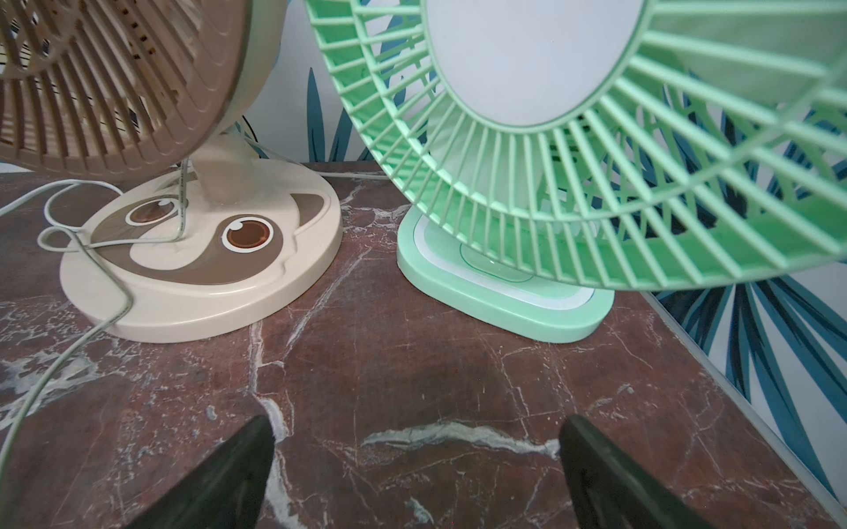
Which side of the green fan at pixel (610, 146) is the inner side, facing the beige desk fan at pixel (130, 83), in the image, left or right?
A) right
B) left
B)

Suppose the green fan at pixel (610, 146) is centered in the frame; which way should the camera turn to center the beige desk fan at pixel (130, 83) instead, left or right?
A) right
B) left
B)

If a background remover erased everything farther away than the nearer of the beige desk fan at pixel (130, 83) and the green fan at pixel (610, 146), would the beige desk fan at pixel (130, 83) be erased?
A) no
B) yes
B)

